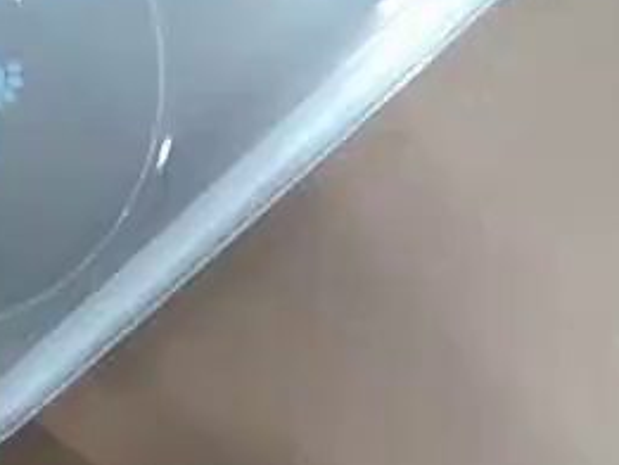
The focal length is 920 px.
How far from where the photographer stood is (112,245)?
158 mm

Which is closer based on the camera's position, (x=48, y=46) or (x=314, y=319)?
(x=48, y=46)

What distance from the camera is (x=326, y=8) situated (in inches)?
6.06

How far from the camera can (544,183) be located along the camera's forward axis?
17.2 cm

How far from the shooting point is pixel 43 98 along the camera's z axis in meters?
0.149

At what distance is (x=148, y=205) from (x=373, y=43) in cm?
4.5

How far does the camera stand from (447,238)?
0.564 feet

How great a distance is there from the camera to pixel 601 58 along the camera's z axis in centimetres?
16.7

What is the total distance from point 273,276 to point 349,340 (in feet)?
0.065

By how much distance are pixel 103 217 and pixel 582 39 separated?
3.34 inches

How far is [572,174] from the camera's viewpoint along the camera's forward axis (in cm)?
17.3

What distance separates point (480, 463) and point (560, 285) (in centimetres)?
4.0

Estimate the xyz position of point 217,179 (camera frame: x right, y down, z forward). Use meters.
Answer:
(-0.016, -0.009, 0.158)

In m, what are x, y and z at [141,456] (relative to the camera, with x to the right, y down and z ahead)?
(-0.033, 0.044, 0.173)

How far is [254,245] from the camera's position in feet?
0.541

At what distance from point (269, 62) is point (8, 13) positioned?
0.042 metres

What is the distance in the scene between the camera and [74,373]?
16.4 centimetres

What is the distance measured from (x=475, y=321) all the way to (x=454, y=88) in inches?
1.72

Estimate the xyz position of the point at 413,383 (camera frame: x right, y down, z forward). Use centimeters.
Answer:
(2.0, 2.9, 18.0)
